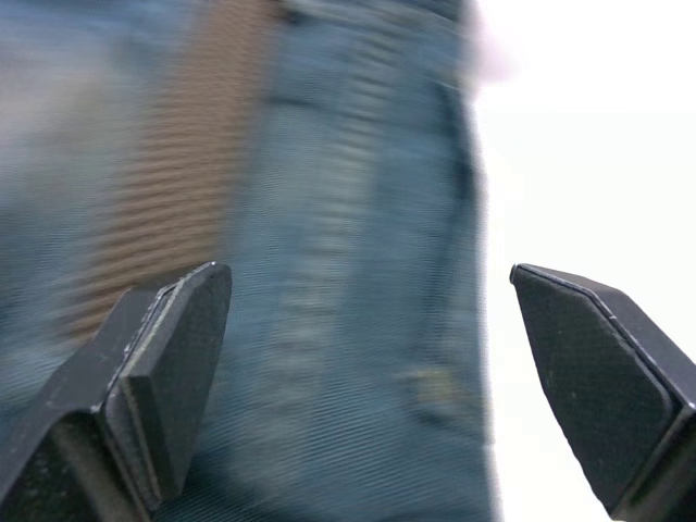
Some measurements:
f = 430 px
<question>i need the depth for the surface at (212, 273)
Use cm. A rough figure will do. Answer in JSON.</question>
<answer>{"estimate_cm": 9}</answer>
<question>i need the depth for the surface at (333, 491)
Use cm. A rough figure will do. Answer in JSON.</question>
<answer>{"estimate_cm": 13}</answer>
<question>i need the depth for the surface at (637, 322)
Use cm. A rough figure will do. Answer in JSON.</question>
<answer>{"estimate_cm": 7}</answer>
<question>i need the depth for the surface at (334, 270)
Use cm. A rough figure will do. Answer in JSON.</question>
<answer>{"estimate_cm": 17}</answer>
<question>i need the depth for the surface at (592, 377)
Use cm. A rough figure will do. Answer in JSON.</question>
<answer>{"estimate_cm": 7}</answer>
<question>i need the depth for the surface at (154, 286)
Use cm. A rough figure will do. Answer in JSON.</question>
<answer>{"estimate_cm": 7}</answer>
<question>Looking at this photo, what's the depth of the surface at (286, 398), in cm? A rough figure will do. Answer in JSON.</question>
<answer>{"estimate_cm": 14}</answer>
<question>What's the straight distance from the surface at (154, 286) over to the surface at (286, 398), in cm? A rough figure will do. Answer in JSON.</question>
<answer>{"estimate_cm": 8}</answer>
